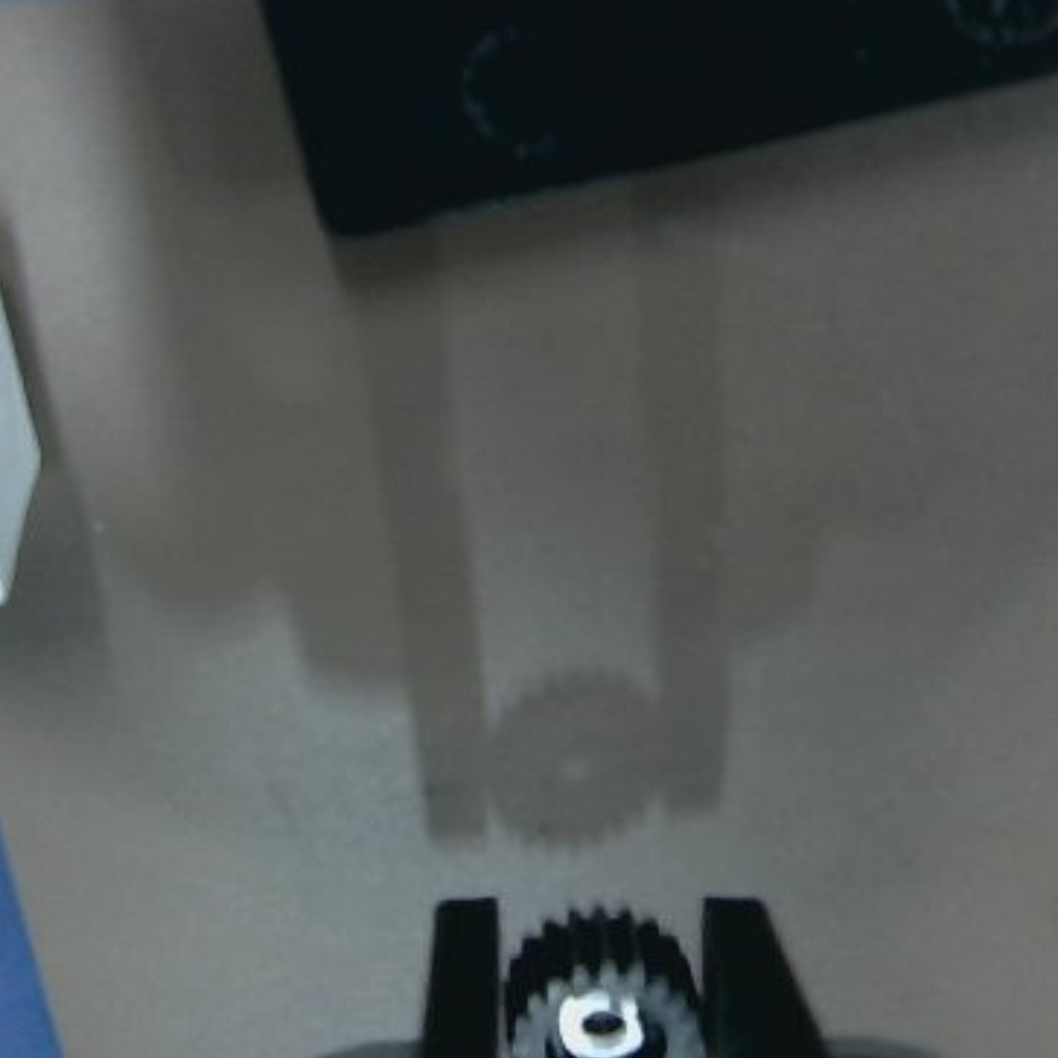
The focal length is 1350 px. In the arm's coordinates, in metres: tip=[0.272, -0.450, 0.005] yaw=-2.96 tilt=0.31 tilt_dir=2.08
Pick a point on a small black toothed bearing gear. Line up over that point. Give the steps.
Small black toothed bearing gear: at (598, 986)
Going straight down, the gripper lands at: (599, 982)
Gap right in the picture: about -0.002 m
Gap up in the picture: about 0.011 m
Picture right, in the arm's axes = (cos(yaw), sin(yaw)) = (cos(-2.96), sin(-2.96)) = (-0.984, -0.181)
Picture up, in the arm's axes = (-sin(yaw), cos(yaw)) = (0.181, -0.984)
Move = gap right * picture right + gap up * picture up = -0.002 * (-0.984, -0.181) + 0.011 * (0.181, -0.984) = (0.004, -0.010) m
New position = tip + move = (0.272, -0.450) + (0.004, -0.010) = (0.276, -0.460) m
Distance to move = sqrt(0.004^2 + (-0.010)^2) = 0.011 m
Already lined up (within 0.02 m)? 0.011 < 0.02, so yes
